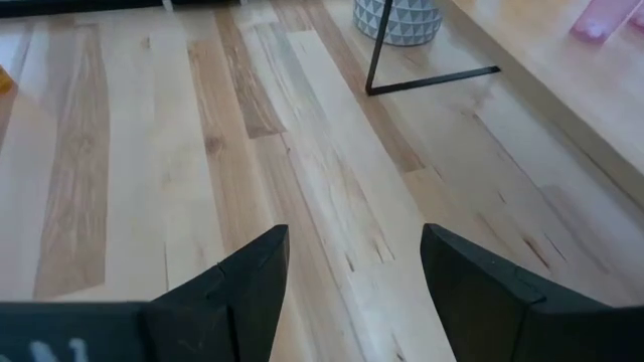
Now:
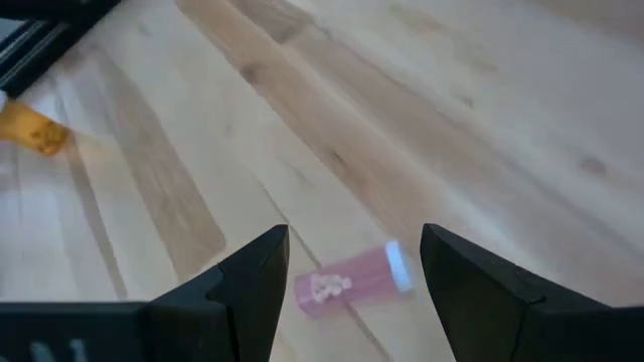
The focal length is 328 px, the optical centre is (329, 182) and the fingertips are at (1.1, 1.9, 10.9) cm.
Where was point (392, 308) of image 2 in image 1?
out of view
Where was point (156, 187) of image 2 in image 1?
[68, 191]
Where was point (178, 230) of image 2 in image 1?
[63, 246]
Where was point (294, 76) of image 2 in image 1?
[243, 169]
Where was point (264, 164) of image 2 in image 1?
[178, 230]
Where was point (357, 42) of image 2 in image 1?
[304, 172]
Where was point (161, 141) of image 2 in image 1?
[100, 154]
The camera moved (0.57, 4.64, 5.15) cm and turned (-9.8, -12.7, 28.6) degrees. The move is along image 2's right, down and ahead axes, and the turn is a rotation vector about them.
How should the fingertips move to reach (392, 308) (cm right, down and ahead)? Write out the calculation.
Match in image 1: out of view, so can't triangulate
Depth ≈ 18.1 cm
Right of the camera = (x - centre x) * depth / focal length = (392 - 329) * 18.1 / 328 = 3.5 cm
Down from the camera = (y - centre y) * depth / focal length = (308 - 182) * 18.1 / 328 = 7.0 cm
Offset = (right, down, depth) - fingertips = (3.5, 7.0, 18.1) - (1.1, 1.9, 10.9) = (2.4, 5.1, 7.2) cm
If I closed now, would that point be between the fingertips? no
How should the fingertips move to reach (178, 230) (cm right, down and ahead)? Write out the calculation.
Match in image 1: (63, 246)
Lens distortion: small
With the camera's turn undone = (63, 246) rotated by (9.8, 12.7, -28.6) degrees = (210, 271)
Parallax in y = 271 - 230 = 41 px
Pixels from centre = 271 - 182 = 89 px
Depth = (focal length * move down - pixels from centre * move ahead) / parallax = (328 * 4.64 - 89 * 5.15) / 41 = (1521.92 - 458.35) / 41 = 1063.57 / 41 = 25.9 cm
Right of the camera = (x - centre x) * depth / focal length = (178 - 329) * 25.9 / 328 = -11.9 cm
Down from the camera = (y - centre y) * depth / focal length = (230 - 182) * 25.9 / 328 = 3.8 cm
Offset = (right, down, depth) - fingertips = (-11.9, 3.8, 25.9) - (1.1, 1.9, 10.9) = (-13.0, 1.9, 15.0) cm
If I closed now, would that point be between the fingertips? no
